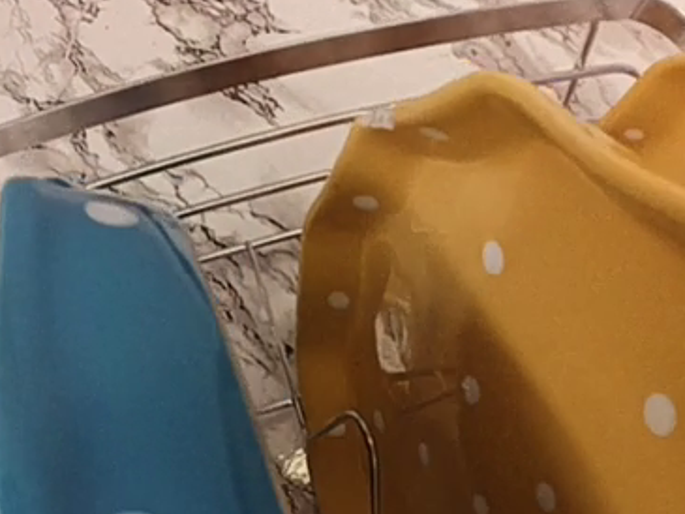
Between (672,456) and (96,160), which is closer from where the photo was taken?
(672,456)

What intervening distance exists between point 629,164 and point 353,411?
0.156 m

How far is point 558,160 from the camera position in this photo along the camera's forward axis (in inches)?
4.08

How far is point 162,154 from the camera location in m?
0.284

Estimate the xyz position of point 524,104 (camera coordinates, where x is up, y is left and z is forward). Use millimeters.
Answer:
(25, -29, 99)

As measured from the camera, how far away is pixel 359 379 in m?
0.212

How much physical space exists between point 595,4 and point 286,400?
7.24 inches

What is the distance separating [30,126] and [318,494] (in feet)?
0.525

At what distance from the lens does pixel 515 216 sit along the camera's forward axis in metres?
0.122

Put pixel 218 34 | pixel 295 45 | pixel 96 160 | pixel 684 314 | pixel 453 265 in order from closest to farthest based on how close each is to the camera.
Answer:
1. pixel 684 314
2. pixel 453 265
3. pixel 295 45
4. pixel 96 160
5. pixel 218 34

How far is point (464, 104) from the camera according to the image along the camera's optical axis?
0.113 m

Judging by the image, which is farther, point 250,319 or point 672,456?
point 250,319

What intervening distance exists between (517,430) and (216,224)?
17.7cm

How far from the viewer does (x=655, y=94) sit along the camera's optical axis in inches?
6.72

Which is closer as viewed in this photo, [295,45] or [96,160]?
[295,45]

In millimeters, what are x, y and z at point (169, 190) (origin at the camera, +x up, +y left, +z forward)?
(30, 76, 278)

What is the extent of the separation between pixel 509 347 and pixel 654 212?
0.179ft

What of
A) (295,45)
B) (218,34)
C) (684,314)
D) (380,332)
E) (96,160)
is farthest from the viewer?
(218,34)

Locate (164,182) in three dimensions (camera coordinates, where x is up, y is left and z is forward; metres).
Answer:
(0.034, 0.078, 0.279)

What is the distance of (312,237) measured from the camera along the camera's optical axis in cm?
19.1

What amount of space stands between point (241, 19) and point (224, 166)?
0.288 feet

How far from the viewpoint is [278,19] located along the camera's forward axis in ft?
1.040

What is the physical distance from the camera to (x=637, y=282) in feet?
0.306
